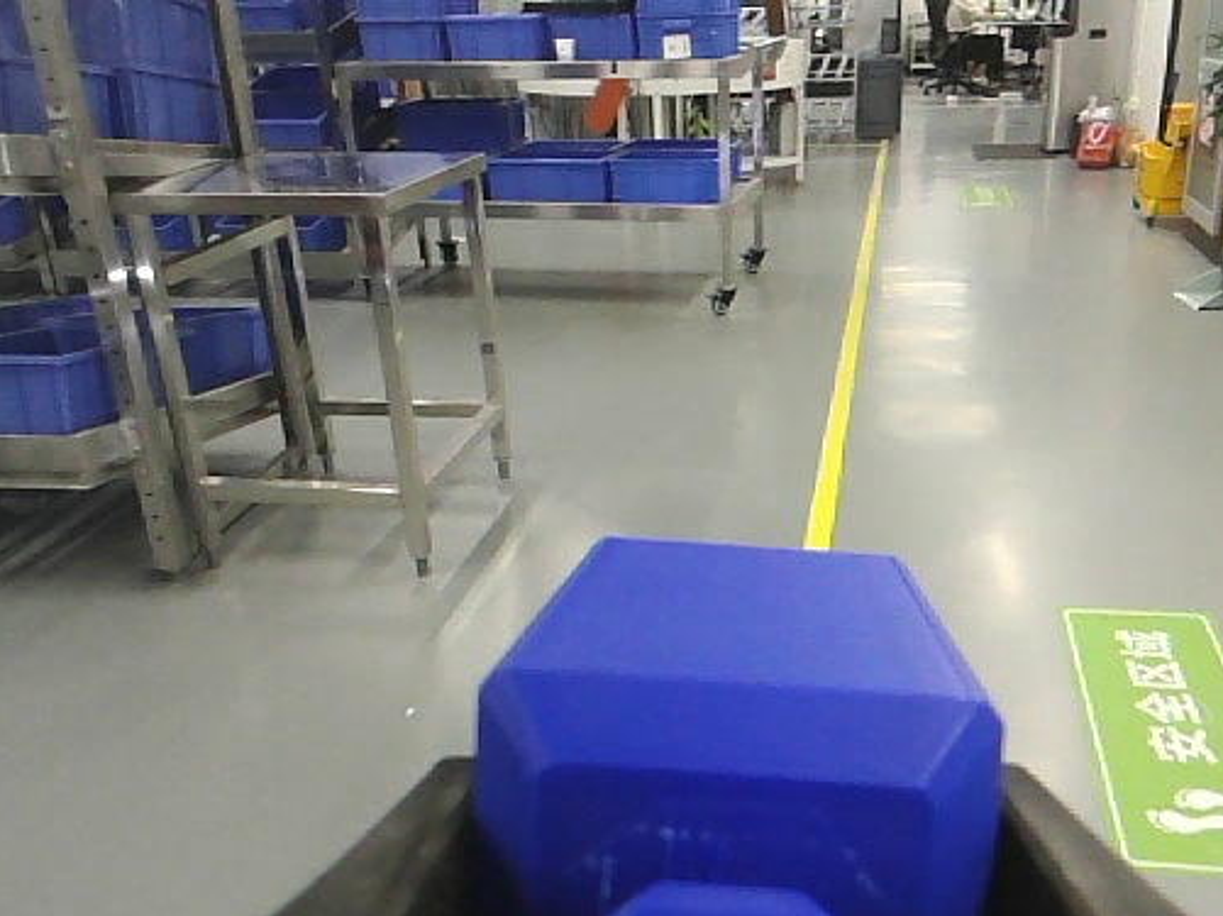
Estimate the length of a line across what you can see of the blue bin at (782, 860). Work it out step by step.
True span ≈ 4.2 cm
Endpoints: (492, 851), (989, 867)
Apparent span = √((989 − 492)² + (867 − 851)²) = 497 px
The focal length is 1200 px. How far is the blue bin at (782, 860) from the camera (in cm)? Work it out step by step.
Distance from the camera = focal length × true span / apparent span = 1200 × 4.2 / 497 = 10.1 cm
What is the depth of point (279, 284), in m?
2.835
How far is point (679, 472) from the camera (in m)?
3.007
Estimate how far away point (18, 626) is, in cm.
233.7
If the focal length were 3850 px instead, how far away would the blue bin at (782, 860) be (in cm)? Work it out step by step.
Distance from the camera = focal length × true span / apparent span = 3850 × 4.2 / 497 = 32.5 cm
